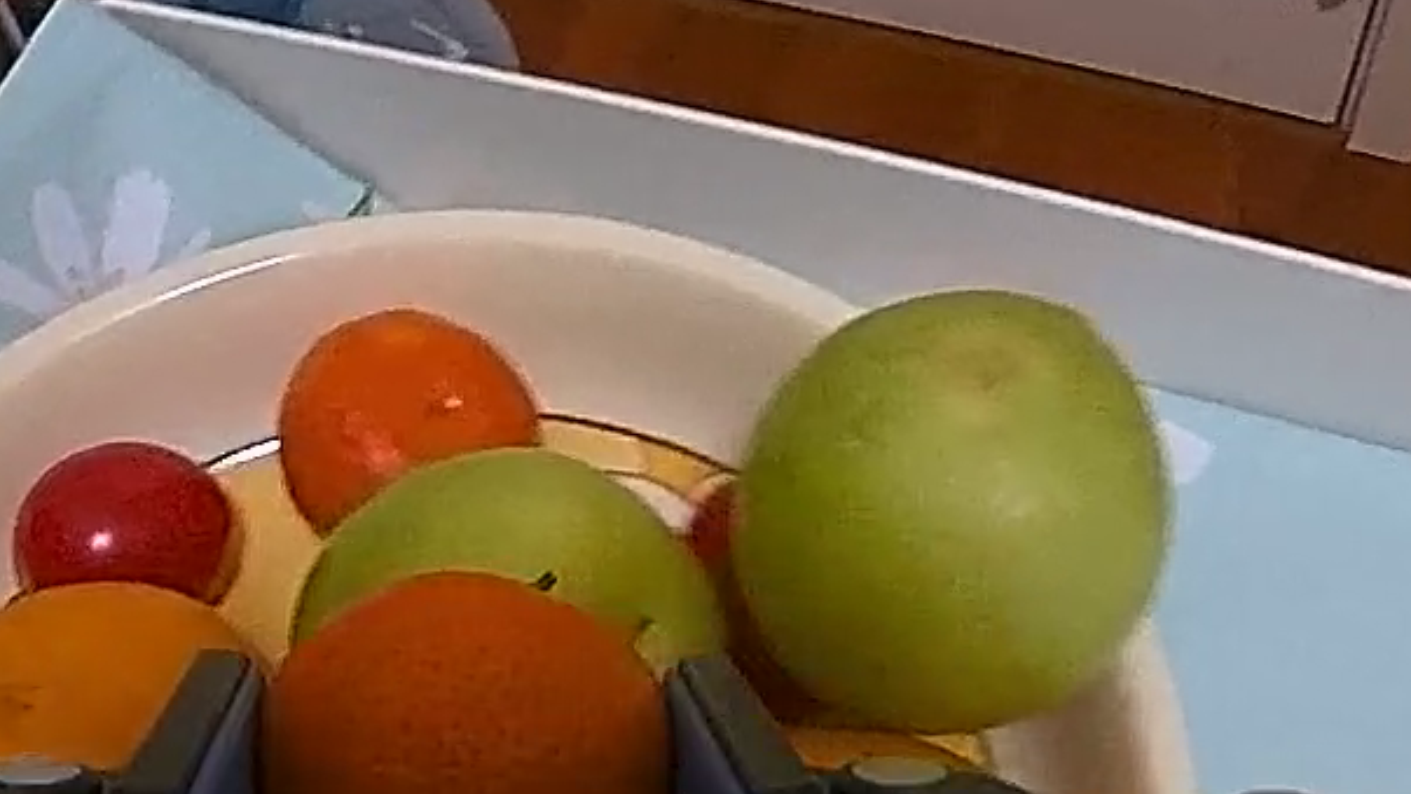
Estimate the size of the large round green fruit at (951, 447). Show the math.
Real size: about 5.1 cm
Edges: (951, 293), (951, 731)
Size in pixels = 731 - 293 = 438 px
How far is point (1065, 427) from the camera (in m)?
0.18
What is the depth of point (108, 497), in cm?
24.9
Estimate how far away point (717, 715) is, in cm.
12.1
